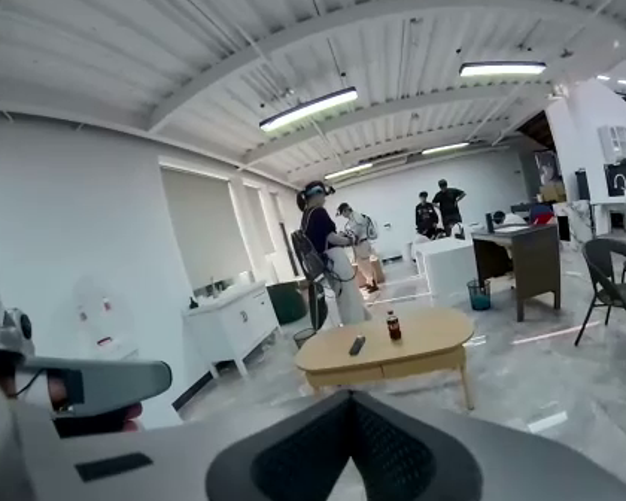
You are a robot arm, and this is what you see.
The distance between the lens and the surface at 558,261 is 3.9 feet.
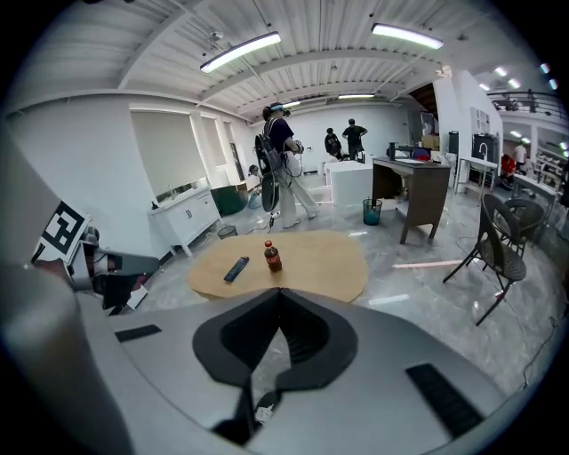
The distance between the lens and the surface at 214,122 is 10.3 feet.
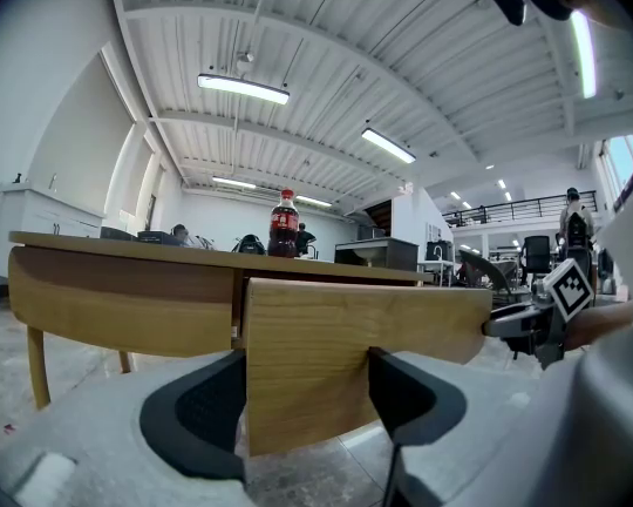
The distance between the lens and the surface at 402,218 is 15.0 feet.
